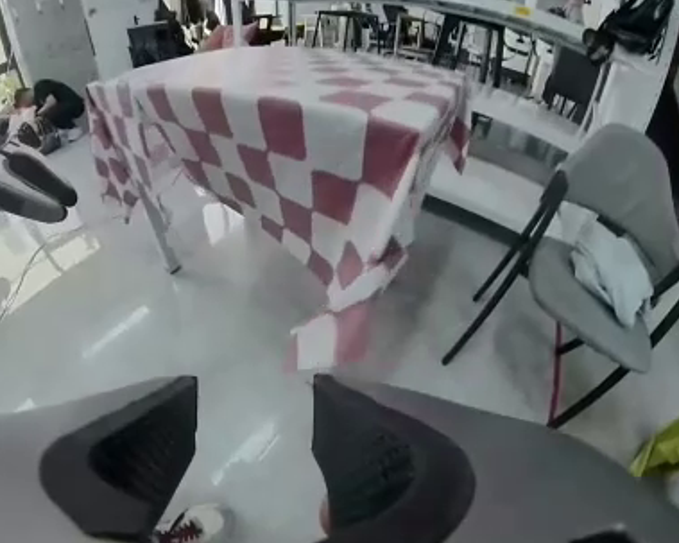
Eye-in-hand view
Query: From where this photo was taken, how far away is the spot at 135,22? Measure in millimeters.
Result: 2186 millimeters.
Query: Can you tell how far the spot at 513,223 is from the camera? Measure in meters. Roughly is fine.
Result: 1.25 meters.
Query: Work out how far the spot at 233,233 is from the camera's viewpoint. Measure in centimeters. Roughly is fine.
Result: 117 centimeters.
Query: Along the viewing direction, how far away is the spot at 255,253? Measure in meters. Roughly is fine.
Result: 1.12 meters.
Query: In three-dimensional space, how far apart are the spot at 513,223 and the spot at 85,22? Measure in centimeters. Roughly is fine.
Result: 462 centimeters.
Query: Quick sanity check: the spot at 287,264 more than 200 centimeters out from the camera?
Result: No.
